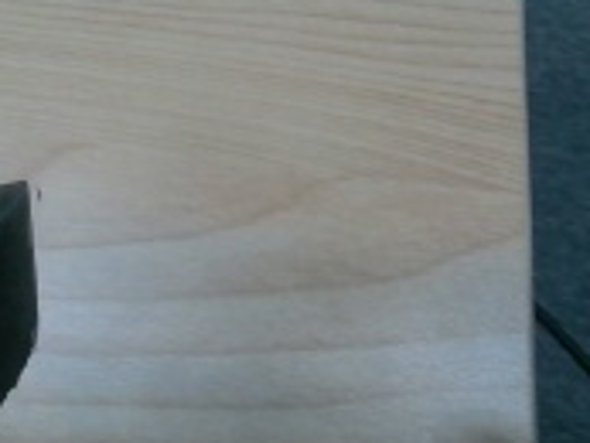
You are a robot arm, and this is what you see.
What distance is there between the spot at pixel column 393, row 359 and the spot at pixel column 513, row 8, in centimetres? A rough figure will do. 10 centimeters
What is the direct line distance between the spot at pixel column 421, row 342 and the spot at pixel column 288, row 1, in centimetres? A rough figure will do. 9 centimeters
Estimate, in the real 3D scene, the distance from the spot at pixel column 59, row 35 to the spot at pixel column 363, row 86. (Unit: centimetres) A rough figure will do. 7 centimeters
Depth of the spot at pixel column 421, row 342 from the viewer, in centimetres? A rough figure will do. 13 centimeters
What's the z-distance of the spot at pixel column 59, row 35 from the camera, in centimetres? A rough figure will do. 17 centimeters
